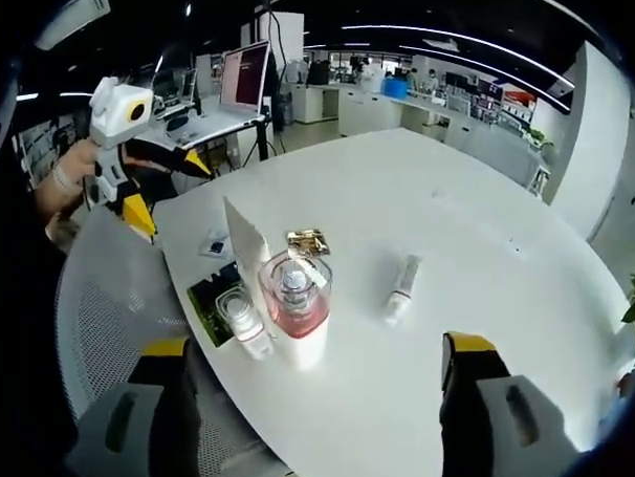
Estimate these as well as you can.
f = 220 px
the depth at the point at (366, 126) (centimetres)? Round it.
256 cm.
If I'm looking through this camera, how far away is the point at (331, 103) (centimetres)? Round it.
333 cm.
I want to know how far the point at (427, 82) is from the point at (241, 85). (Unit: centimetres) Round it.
514 cm.
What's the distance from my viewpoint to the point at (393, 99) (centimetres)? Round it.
208 cm.
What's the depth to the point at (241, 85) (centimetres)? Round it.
55 cm.
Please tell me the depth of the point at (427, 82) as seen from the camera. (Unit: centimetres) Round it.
363 cm.
